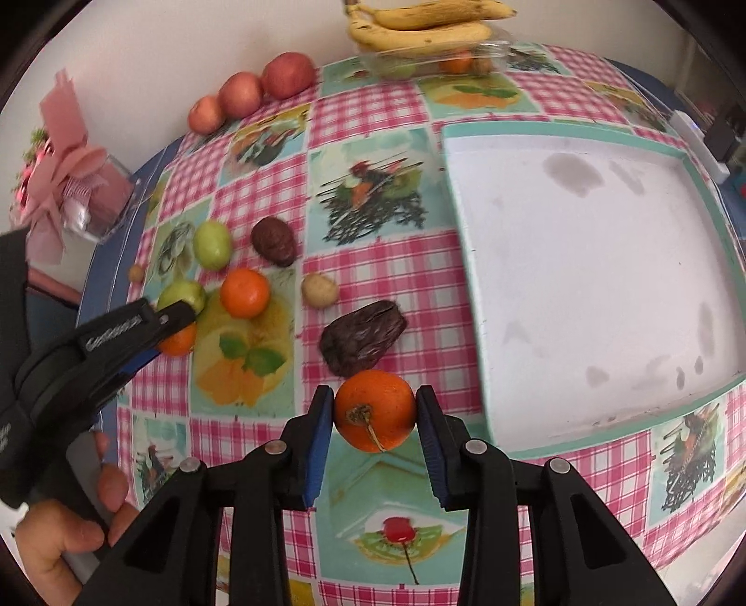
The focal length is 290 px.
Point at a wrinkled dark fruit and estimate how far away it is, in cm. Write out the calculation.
Location: (358, 337)
Endpoints: (324, 358), (404, 318)
Size in pixels = √((404 − 324)² + (358 − 318)²) = 89 px
Physical size ≈ 5.2 cm
Distance = focal length × physical size ÷ size in pixels = 290 × 5.2 ÷ 89 = 16.9 cm
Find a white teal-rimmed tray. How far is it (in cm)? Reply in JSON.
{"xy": [607, 287], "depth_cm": 14.6}
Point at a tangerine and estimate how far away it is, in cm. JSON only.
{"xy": [374, 404], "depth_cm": 10.4}
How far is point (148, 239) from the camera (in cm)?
30.1
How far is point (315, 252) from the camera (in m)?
0.214
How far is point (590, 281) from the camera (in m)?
0.151
